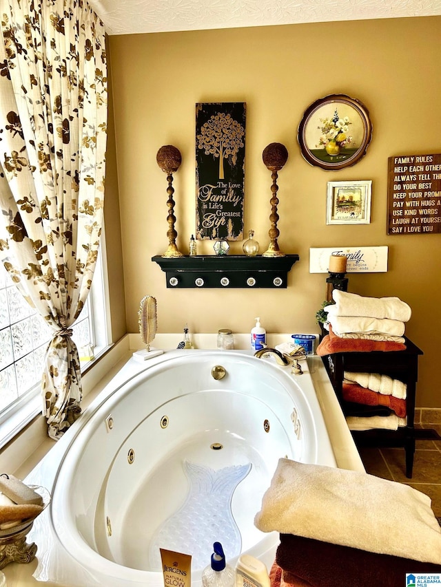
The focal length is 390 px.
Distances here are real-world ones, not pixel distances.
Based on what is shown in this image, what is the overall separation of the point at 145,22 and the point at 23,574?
260 centimetres

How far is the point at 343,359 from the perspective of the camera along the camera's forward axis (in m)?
2.06

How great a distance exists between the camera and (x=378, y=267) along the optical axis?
97.3 inches

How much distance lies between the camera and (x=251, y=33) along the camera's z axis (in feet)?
7.69

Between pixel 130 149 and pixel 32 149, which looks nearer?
pixel 32 149

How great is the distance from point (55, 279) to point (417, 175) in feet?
6.91

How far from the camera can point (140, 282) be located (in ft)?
8.84

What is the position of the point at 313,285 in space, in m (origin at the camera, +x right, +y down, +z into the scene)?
(0.61, -0.05, 2.58)

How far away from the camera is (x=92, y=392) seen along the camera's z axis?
2.05 meters

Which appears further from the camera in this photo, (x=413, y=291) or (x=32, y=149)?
(x=413, y=291)

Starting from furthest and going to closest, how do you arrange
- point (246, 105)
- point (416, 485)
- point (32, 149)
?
point (246, 105) > point (416, 485) > point (32, 149)

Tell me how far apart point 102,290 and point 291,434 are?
4.48 ft

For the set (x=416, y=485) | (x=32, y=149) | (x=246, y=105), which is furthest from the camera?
(x=246, y=105)

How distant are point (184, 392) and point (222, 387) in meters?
0.24

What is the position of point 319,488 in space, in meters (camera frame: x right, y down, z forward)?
(0.24, 0.48, 0.96)

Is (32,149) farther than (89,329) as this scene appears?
No

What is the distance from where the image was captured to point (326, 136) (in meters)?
2.39

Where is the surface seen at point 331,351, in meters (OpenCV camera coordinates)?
(0.59, 0.31, 2.08)

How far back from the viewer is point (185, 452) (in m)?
2.19

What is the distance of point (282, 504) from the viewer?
931 mm

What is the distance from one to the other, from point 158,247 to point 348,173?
4.26ft

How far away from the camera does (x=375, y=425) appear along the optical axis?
2090mm

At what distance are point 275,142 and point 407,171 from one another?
0.81 m
